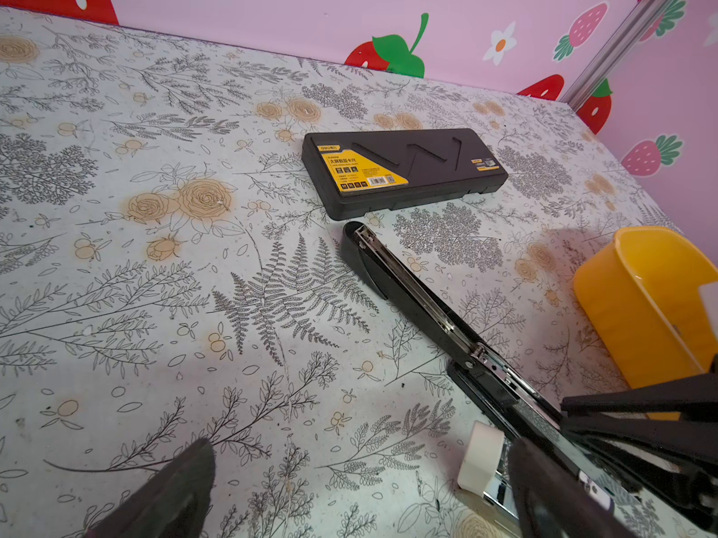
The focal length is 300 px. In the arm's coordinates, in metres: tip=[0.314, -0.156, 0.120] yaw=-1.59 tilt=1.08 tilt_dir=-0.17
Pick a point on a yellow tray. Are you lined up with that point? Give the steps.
Yellow tray: pixel (652, 335)
Going straight down, the gripper lands at: (308, 477)
Error right in the picture ~ 0.293 m
Error up in the picture ~ 0.102 m
Picture right, in the arm's axes = (cos(yaw), sin(yaw)) = (cos(-1.59), sin(-1.59)) = (-0.019, -1.000)
Picture up, in the arm's axes = (-sin(yaw), cos(yaw)) = (1.000, -0.019)
Move = error right * picture right + error up * picture up = 0.293 * (-0.019, -1.000) + 0.102 * (1.000, -0.019) = (0.096, -0.295) m
Target = tip + move = (0.314, -0.156) + (0.096, -0.295) = (0.410, -0.451) m
Distance to move = sqrt(0.096**2 + (-0.295)**2) = 0.310 m
Lined up (within 0.02 m)? 0.310 >= 0.02, so no
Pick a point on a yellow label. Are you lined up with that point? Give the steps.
Yellow label: pixel (356, 174)
Going straight down, the gripper lands at: (308, 477)
Error right in the picture ~ 0.020 m
Error up in the picture ~ 0.232 m
Picture right, in the arm's axes = (cos(yaw), sin(yaw)) = (cos(-1.59), sin(-1.59)) = (-0.019, -1.000)
Picture up, in the arm's axes = (-sin(yaw), cos(yaw)) = (1.000, -0.019)
Move = error right * picture right + error up * picture up = 0.020 * (-0.019, -1.000) + 0.232 * (1.000, -0.019) = (0.232, -0.024) m
Target = tip + move = (0.314, -0.156) + (0.232, -0.024) = (0.546, -0.180) m
Distance to move = sqrt(0.232**2 + (-0.024)**2) = 0.233 m
Lined up (within 0.02 m)? 0.233 >= 0.02, so no
